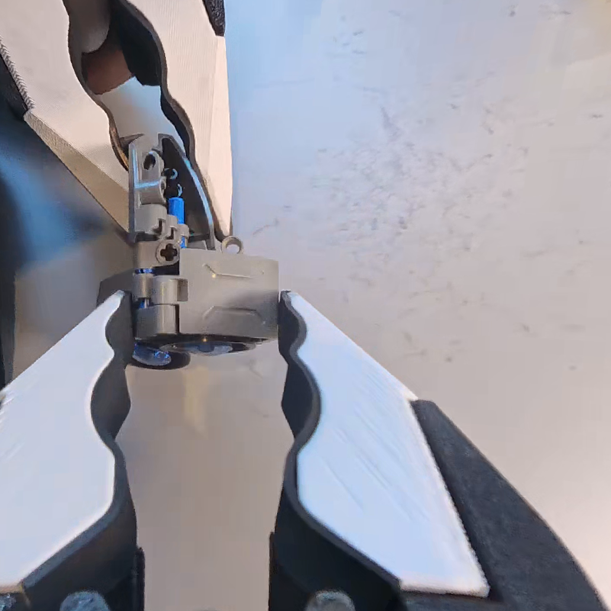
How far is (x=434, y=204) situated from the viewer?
0.845 ft

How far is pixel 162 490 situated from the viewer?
0.173 meters

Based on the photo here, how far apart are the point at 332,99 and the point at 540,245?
0.130 m

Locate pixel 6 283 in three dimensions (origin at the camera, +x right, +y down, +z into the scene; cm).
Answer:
(-14.0, -1.0, 19.9)

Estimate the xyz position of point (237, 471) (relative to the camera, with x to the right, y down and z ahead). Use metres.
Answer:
(-0.029, 0.066, 0.182)

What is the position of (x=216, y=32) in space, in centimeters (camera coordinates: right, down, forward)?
(-3.2, -8.9, 16.1)

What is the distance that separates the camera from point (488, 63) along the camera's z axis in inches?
12.14

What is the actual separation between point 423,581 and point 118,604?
0.454 ft

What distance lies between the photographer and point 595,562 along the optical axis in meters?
0.193

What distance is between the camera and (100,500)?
6.5 cm

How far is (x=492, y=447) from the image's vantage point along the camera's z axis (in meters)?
0.206

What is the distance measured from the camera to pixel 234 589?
6.44 inches

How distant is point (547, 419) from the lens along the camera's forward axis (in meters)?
0.216

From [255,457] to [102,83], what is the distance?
0.181m

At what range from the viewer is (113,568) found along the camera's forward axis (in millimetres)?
65
